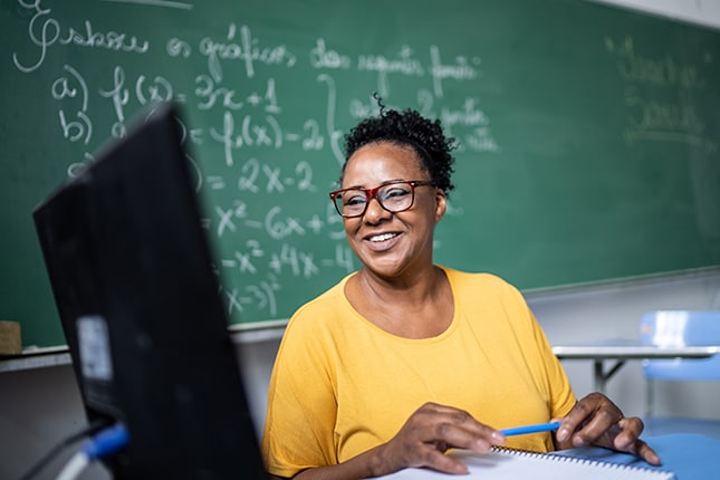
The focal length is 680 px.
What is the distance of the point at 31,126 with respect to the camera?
1758mm

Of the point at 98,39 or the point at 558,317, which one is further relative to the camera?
the point at 558,317

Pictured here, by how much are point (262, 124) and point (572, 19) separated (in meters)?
1.72

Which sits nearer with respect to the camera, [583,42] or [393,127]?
[393,127]

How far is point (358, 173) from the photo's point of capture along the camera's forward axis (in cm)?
141

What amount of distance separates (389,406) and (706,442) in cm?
55

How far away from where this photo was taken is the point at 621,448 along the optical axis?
107 centimetres

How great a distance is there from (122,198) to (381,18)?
2132 millimetres

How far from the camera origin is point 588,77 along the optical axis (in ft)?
10.4

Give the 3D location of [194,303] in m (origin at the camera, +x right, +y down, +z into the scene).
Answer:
(-0.11, 0.04, 0.45)

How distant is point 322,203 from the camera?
2264mm

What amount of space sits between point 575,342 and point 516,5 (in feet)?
5.13

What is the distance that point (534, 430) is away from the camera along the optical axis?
0.97m

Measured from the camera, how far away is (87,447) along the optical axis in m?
0.51

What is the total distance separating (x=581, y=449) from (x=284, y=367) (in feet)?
1.76

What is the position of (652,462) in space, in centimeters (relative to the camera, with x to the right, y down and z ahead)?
(45, 34, 105)

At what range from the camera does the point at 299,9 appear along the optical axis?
7.32 ft

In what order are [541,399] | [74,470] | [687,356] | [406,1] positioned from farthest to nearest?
1. [406,1]
2. [687,356]
3. [541,399]
4. [74,470]

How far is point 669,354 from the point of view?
2174 millimetres

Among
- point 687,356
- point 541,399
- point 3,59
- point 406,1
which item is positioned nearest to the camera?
point 541,399

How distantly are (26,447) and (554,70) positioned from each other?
251 centimetres

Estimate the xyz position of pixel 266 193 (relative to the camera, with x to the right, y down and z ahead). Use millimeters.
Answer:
(-294, -145, 2141)

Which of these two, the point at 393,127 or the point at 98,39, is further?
the point at 98,39
